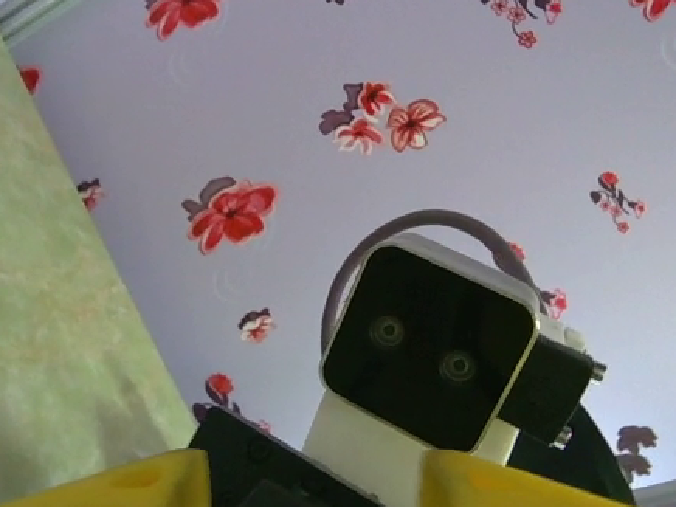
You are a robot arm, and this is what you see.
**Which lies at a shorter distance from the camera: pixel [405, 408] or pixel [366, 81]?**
pixel [405, 408]

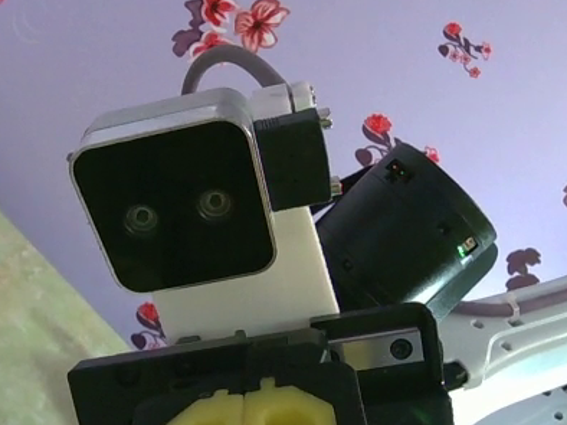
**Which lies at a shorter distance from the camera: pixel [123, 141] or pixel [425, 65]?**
pixel [123, 141]

